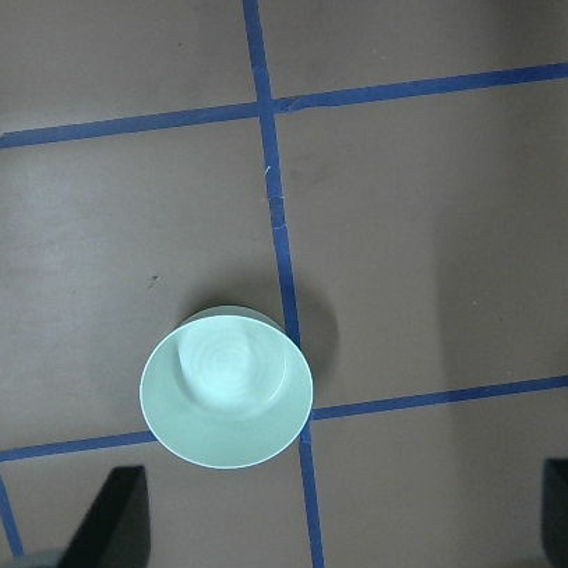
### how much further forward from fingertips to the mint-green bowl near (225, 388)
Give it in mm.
About 324 mm, forward only.

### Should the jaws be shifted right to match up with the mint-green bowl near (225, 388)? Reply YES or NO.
NO

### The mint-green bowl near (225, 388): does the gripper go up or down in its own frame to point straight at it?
Move down.

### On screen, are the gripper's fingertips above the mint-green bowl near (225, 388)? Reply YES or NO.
NO.

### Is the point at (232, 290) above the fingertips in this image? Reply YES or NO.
YES.

